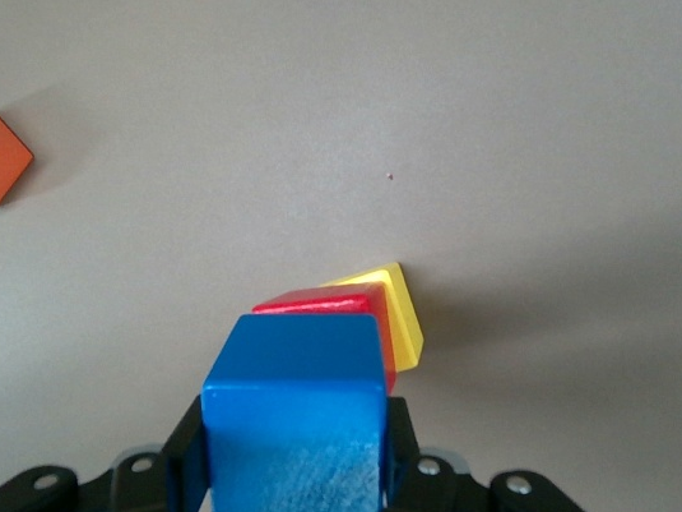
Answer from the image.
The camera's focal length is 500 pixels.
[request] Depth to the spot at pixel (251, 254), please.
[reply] 31 centimetres from the camera.
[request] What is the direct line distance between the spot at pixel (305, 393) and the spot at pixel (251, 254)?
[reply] About 18 centimetres, straight-line.
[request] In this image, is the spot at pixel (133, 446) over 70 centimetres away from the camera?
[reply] No
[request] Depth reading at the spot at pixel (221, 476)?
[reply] 14 centimetres from the camera.
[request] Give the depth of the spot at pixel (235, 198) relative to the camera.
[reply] Looks like 31 centimetres.
